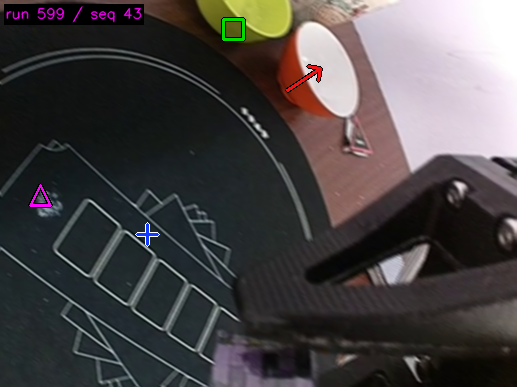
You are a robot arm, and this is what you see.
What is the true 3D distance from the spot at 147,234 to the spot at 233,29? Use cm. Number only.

21.3

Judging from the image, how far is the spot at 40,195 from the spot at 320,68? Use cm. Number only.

35.1

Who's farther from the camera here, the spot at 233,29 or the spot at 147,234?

spot at 233,29

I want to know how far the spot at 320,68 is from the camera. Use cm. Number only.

47.4

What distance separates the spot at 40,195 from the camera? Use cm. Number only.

24.3

